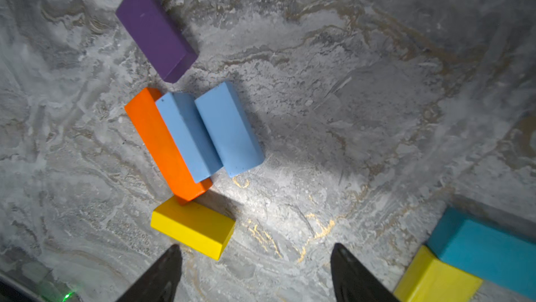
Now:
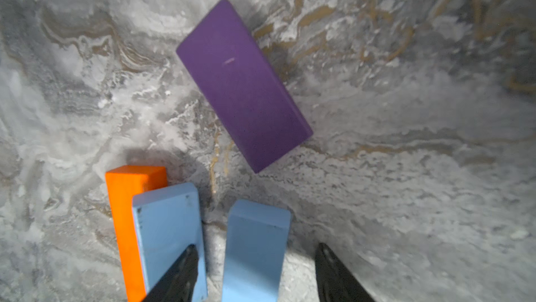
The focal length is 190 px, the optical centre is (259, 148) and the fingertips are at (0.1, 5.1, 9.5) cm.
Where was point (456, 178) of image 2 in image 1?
[273, 74]
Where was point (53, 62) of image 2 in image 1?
[49, 34]
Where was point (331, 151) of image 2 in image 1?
[210, 68]
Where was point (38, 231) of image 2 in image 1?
[42, 160]
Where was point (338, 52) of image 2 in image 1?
[205, 8]
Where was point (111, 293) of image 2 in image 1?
[93, 198]
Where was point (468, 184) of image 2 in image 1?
[279, 76]
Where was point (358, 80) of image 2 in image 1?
[217, 23]
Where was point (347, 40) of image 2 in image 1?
[208, 1]
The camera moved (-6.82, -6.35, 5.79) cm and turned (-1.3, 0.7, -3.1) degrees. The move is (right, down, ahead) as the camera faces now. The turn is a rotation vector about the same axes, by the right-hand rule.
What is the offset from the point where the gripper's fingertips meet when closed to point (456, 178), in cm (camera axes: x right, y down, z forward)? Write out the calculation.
Same point in image 1: (273, 74)
Lens distortion: small
With the camera's turn undone = (273, 74) rotated by (1.3, -0.7, 3.1) degrees = (275, 70)
Disparity in x = 275 - 456 = -181 px
Pixels from centre = 275 - 259 = 16 px
Depth = (focal length * move right - pixels from centre * move ahead) / disparity = (190 * (-6.82) - 16 * 5.79) / (-181) = (-1295.8 - 92.64) / (-181) = -1388.44 / (-181) = 7.7 cm
Right of the camera = (x - centre x) * depth / focal length = (456 - 259) * 7.7 / 190 = 8.0 cm
Down from the camera = (y - centre y) * depth / focal length = (178 - 148) * 7.7 / 190 = 1.2 cm
From the fingertips = (right, down, depth) - fingertips = (8.0, 1.2, 7.7) - (0.1, 5.1, 9.5) = (7.9, -3.9, -1.8) cm
If I closed now, would that point be between the fingertips? no
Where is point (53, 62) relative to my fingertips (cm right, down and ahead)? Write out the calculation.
Same point in image 1: (49, 34)
Lens distortion: small, but non-square pixels can throw off triangulation
Depth by eye ≈ 10.8 cm
Right of the camera ≈ -11.8 cm
Down from the camera ≈ -4.6 cm
From the fingertips = (right, down, depth) - fingertips = (-11.8, -4.6, 10.8) - (0.1, 5.1, 9.5) = (-11.9, -9.7, 1.3) cm
If I closed now, would that point be between the fingertips? no
